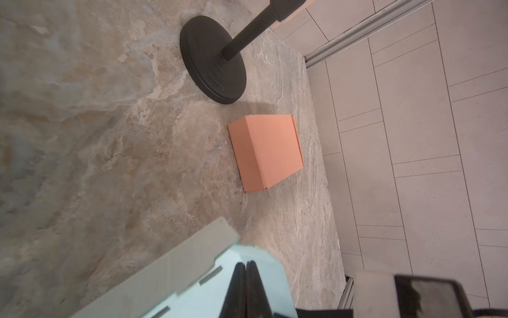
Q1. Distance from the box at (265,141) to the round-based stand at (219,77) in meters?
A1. 0.108

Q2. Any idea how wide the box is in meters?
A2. 0.101

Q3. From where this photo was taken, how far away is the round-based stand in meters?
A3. 0.253

